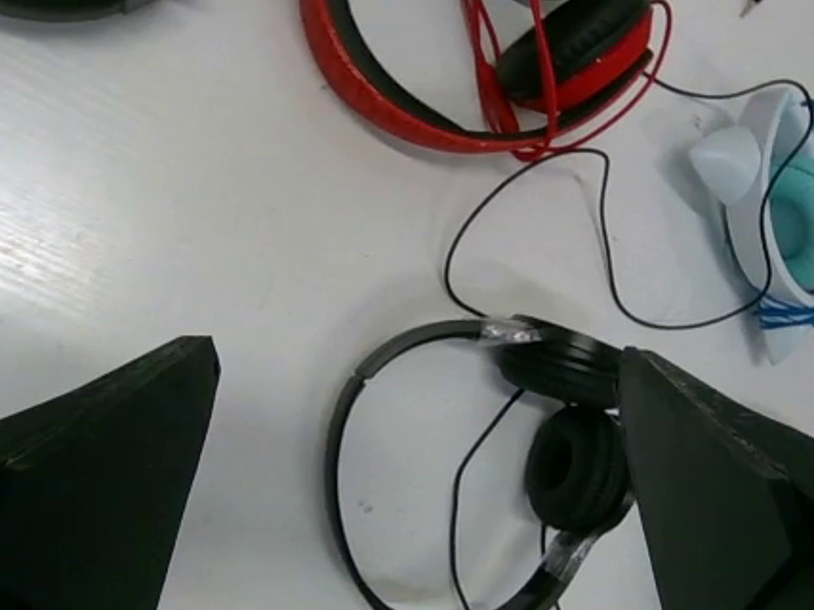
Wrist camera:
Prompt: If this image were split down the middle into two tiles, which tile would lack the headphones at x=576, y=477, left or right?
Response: left

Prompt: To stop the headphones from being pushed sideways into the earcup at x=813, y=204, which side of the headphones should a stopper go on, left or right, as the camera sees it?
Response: right

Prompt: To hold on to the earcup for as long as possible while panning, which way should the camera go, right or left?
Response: right

